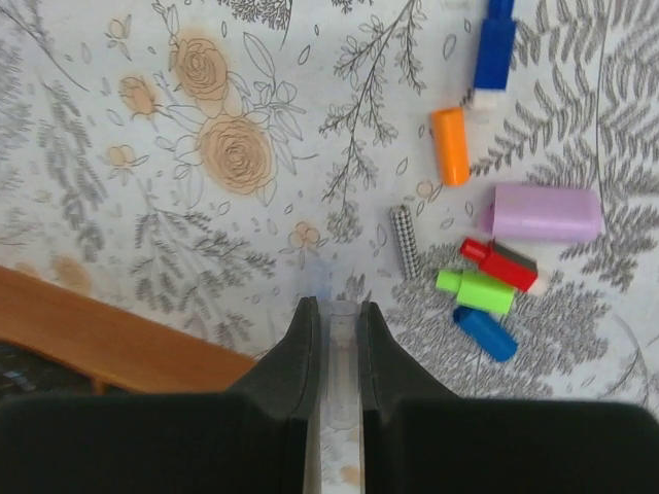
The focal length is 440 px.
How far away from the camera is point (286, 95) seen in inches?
7.72

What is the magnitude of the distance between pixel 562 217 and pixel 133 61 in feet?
0.663

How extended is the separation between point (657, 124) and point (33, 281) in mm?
362

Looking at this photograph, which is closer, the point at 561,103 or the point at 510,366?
the point at 561,103

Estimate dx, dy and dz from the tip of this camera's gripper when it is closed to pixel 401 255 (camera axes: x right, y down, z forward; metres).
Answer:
(0.030, -0.016, 0.066)

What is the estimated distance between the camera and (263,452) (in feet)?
0.142

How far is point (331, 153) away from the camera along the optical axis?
0.203 metres

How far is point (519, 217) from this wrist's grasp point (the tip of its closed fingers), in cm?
7.8

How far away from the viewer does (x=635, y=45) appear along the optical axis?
0.488ft

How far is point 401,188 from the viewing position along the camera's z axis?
200 mm

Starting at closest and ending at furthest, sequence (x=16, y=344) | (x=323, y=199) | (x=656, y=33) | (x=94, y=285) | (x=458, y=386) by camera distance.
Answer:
(x=656, y=33)
(x=323, y=199)
(x=458, y=386)
(x=16, y=344)
(x=94, y=285)

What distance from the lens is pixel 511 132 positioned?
17.4 cm

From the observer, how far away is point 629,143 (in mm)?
163

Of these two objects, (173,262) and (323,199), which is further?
(173,262)

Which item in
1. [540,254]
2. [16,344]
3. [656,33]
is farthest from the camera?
[16,344]

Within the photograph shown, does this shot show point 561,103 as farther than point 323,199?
No

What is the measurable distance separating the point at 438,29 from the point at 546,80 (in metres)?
0.045

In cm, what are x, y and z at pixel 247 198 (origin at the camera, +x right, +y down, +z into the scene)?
(-4.1, -2.5, 22.8)

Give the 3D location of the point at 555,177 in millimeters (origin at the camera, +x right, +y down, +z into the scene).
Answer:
(93, -29, 177)

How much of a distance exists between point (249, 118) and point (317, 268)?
82 mm

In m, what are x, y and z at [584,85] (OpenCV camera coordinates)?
(0.095, -0.060, 0.159)

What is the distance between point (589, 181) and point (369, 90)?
97 millimetres

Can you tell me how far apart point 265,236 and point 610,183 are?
16.1cm

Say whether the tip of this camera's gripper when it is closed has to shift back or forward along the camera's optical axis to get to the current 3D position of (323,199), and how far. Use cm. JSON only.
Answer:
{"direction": "forward", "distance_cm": 6.5}

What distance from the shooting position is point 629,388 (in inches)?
8.28

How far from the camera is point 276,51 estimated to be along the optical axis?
18.9cm

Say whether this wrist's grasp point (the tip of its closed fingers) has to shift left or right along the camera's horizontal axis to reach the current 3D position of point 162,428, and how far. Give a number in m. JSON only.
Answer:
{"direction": "left", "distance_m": 0.017}
